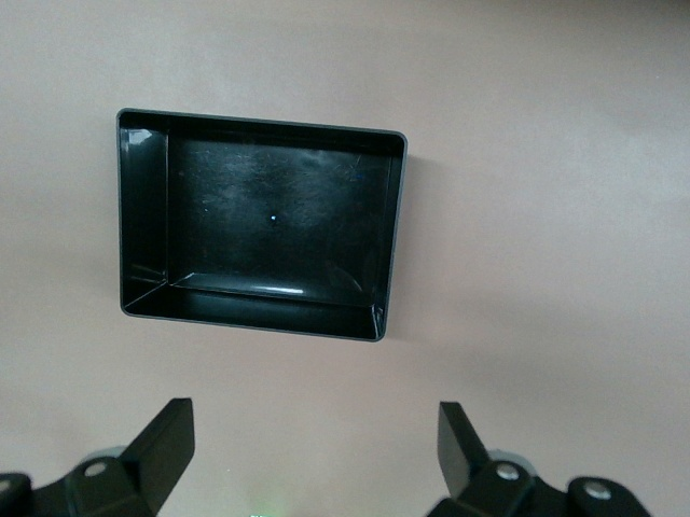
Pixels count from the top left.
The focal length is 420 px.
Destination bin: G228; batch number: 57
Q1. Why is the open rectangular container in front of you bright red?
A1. It's actually black.

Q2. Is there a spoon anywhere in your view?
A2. No, I don't see a spoon.

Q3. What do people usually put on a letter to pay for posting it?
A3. A postage stamp.

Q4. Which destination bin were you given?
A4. The destination bin is G228.

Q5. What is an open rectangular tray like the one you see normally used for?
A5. It's normally used for holding or sorting small items.

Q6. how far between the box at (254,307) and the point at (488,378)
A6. ~35.2 centimetres

